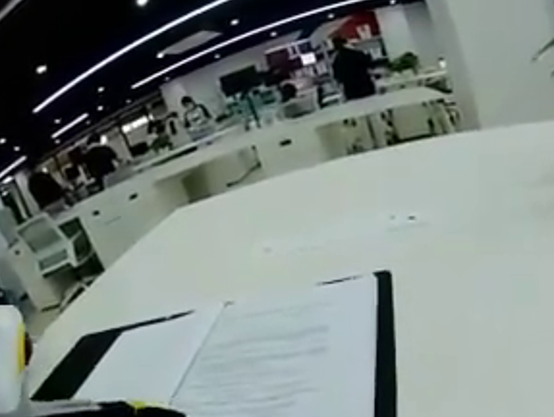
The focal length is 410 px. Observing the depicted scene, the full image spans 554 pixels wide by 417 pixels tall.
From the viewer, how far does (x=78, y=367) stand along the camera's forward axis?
49.0 centimetres

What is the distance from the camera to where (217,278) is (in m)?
0.611

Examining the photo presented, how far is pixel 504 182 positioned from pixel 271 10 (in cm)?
640.0

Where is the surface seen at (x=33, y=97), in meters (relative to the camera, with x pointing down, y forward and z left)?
(-1.854, 5.109, 3.472)

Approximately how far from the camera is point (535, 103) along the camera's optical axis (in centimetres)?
236.8

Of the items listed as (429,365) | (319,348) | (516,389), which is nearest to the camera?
(516,389)

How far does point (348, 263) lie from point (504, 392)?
289 mm

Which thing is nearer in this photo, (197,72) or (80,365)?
(80,365)

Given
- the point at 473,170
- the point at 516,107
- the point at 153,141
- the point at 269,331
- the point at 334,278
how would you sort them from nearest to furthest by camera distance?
the point at 269,331 < the point at 334,278 < the point at 473,170 < the point at 516,107 < the point at 153,141

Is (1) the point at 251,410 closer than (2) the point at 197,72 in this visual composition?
Yes

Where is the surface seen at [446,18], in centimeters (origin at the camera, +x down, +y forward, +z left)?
(-137.8, 243.0, -112.1)

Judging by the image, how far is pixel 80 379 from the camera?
17.91 inches

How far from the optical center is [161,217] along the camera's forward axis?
2774 mm

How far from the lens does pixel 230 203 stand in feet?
3.554

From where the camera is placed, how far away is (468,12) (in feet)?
7.463

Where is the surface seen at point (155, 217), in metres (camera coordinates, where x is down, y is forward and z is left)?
(0.037, 2.758, 0.839)

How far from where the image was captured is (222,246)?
75.6 centimetres

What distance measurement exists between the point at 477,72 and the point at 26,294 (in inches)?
171.98

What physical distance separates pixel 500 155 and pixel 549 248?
440 mm

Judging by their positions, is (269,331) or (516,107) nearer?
(269,331)

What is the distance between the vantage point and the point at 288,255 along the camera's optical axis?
59.5 centimetres

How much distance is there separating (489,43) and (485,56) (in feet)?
0.343

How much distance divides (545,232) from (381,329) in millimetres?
253
